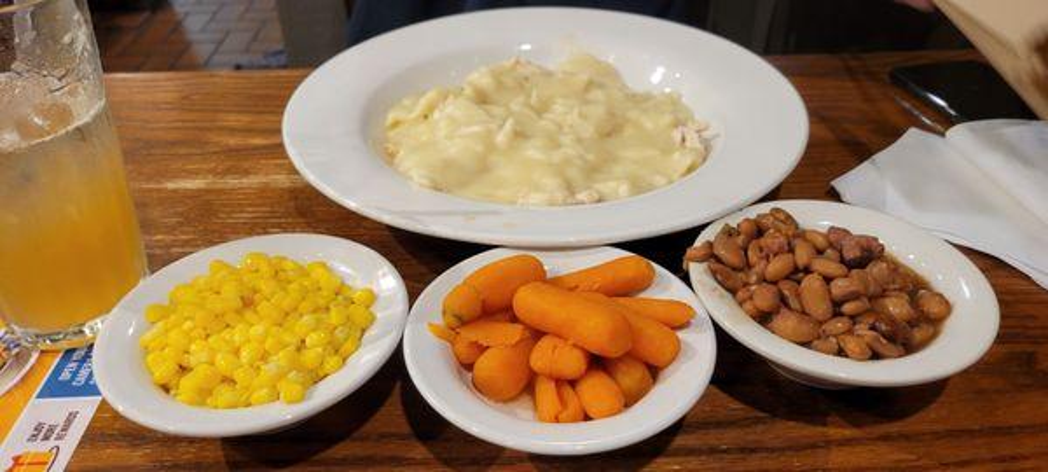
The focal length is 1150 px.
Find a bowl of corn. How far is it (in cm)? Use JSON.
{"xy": [252, 336], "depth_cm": 47.7}
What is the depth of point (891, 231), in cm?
53.5
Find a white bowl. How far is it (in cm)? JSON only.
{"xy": [245, 420], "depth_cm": 44.0}
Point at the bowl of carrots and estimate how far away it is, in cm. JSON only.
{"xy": [561, 348], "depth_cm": 46.1}
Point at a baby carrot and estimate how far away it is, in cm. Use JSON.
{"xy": [573, 319], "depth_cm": 46.2}
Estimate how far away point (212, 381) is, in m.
0.459
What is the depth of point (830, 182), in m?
0.637
